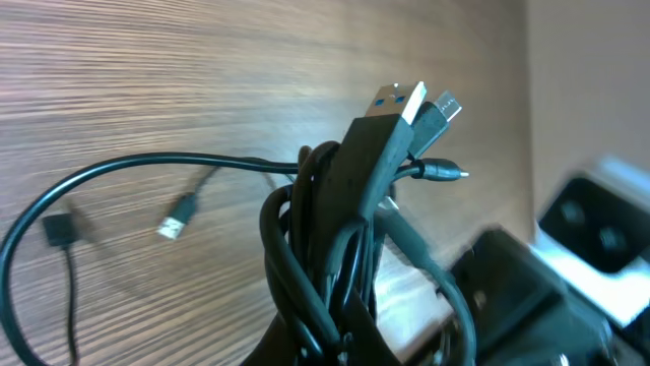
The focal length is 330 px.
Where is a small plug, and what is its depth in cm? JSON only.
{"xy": [184, 209], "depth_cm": 23.9}
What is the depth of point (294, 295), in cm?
7.2
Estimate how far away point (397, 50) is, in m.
0.404
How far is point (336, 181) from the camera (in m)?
0.093
